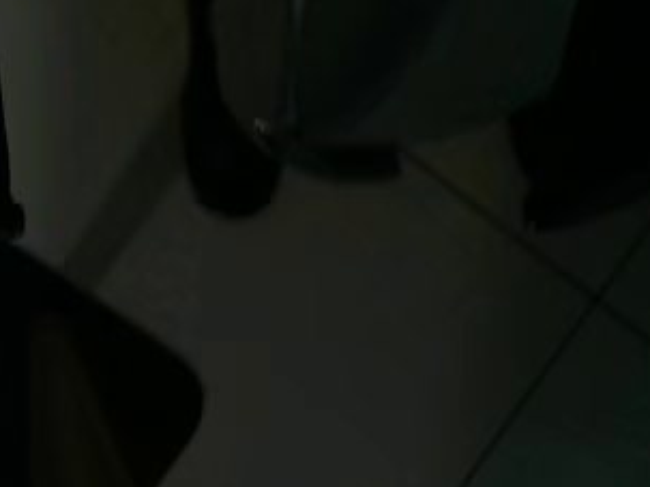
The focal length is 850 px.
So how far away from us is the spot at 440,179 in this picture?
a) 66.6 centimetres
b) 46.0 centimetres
a) 66.6 centimetres

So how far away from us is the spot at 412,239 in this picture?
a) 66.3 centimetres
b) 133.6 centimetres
a) 66.3 centimetres

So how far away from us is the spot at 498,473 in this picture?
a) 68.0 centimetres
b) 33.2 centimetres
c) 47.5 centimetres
a) 68.0 centimetres

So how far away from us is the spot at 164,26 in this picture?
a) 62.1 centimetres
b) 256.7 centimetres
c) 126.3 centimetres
a) 62.1 centimetres

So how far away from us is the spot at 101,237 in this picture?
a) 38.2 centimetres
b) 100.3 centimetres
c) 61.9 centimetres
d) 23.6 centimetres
c) 61.9 centimetres

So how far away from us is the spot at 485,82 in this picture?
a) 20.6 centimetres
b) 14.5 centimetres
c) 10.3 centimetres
a) 20.6 centimetres

